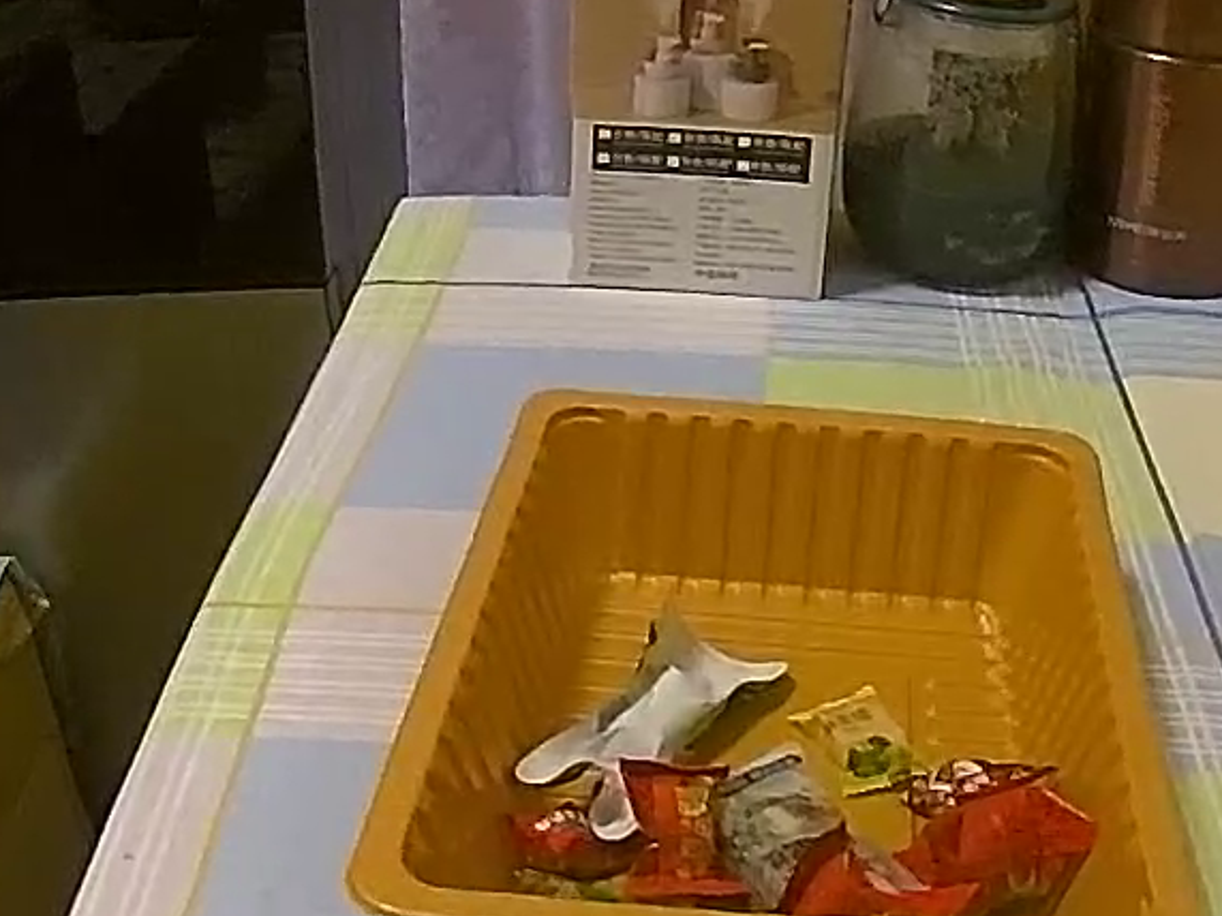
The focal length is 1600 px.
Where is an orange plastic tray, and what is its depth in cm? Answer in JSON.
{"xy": [929, 559], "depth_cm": 61.1}
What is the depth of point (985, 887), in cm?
44.9
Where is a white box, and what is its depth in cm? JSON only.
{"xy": [715, 18], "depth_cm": 73.2}
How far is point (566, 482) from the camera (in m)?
0.582
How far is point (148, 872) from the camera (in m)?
0.468
